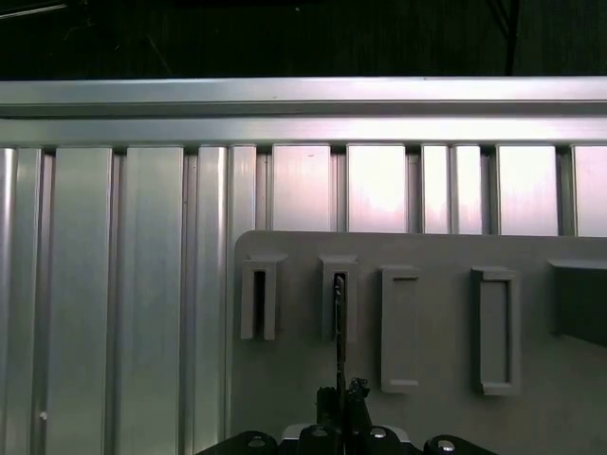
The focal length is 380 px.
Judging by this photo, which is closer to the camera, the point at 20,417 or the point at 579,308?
the point at 579,308

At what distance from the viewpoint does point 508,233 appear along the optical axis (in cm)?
19.3

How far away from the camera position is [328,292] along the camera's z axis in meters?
0.173

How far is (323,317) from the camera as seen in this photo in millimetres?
179

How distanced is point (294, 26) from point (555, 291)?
101.3cm

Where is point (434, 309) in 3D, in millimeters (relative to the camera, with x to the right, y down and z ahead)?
(66, 38, 186)

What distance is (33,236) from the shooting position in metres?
0.195

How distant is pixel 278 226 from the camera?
19.4 centimetres

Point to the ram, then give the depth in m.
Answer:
(339, 323), 0.163 m

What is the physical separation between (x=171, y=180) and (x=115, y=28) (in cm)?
106.7

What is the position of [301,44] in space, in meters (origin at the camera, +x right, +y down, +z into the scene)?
(-0.002, -0.504, 0.999)

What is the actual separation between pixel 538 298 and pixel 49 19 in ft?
4.289

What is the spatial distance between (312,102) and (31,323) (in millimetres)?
187

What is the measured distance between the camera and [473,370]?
7.22 inches

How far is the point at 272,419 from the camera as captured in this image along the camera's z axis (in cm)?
18.7

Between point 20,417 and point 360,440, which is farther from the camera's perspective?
point 20,417

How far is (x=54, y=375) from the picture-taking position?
0.193m
